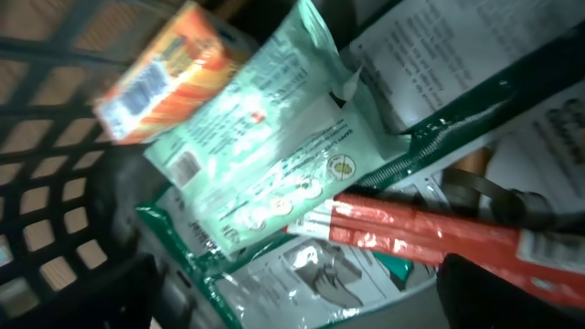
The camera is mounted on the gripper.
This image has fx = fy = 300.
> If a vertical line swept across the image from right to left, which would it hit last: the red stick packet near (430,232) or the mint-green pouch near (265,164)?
the mint-green pouch
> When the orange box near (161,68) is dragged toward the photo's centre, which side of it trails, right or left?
left
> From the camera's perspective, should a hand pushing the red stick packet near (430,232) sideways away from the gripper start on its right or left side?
left
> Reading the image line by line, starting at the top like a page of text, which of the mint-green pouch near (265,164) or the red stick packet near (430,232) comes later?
the red stick packet
